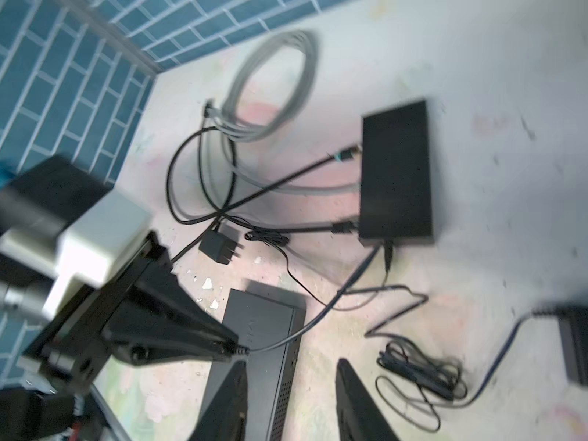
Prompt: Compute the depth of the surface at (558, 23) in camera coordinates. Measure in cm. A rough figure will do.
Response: 25 centimeters

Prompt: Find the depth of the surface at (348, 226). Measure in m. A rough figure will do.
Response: 0.27 meters

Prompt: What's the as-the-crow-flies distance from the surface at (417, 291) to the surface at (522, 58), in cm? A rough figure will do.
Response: 23 centimeters

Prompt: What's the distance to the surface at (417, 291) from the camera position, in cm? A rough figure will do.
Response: 23 centimeters

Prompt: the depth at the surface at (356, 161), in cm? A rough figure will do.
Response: 31 centimeters

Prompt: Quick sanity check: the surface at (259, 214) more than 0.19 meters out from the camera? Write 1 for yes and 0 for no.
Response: 1

